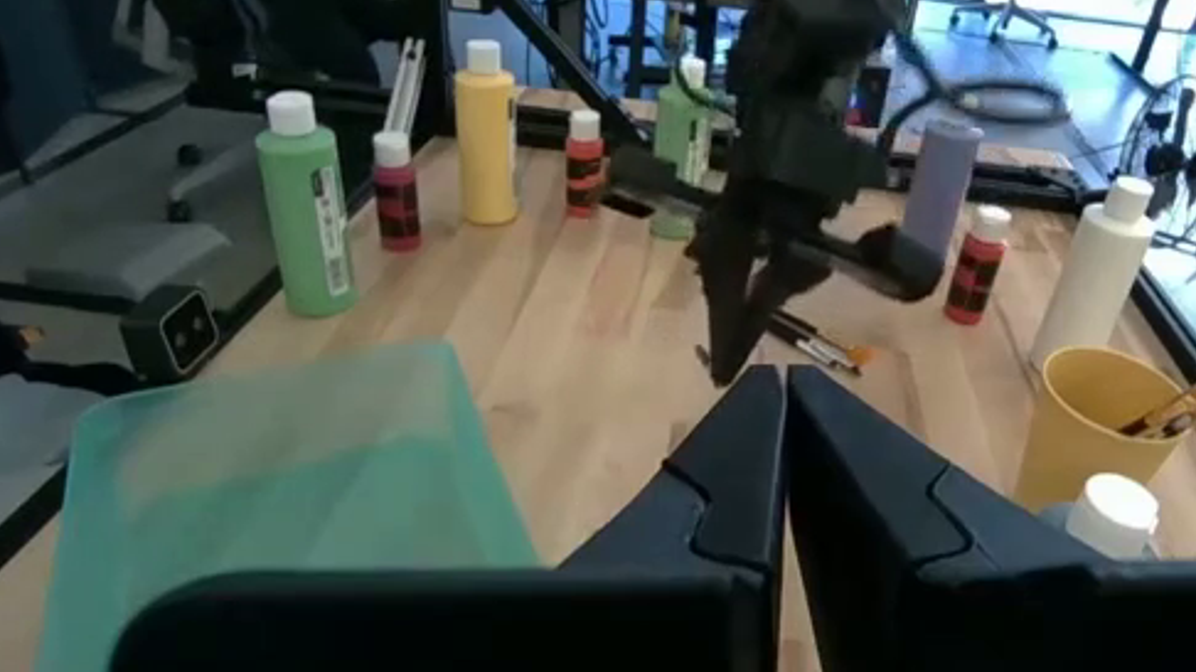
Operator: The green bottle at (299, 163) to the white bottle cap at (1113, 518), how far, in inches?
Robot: Roughly 20.8 in.
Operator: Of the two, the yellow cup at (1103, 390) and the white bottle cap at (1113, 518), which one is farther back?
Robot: It would be the yellow cup.
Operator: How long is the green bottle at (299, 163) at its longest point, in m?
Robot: That's around 0.164 m.
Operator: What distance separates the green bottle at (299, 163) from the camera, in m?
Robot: I'd say 0.535 m.
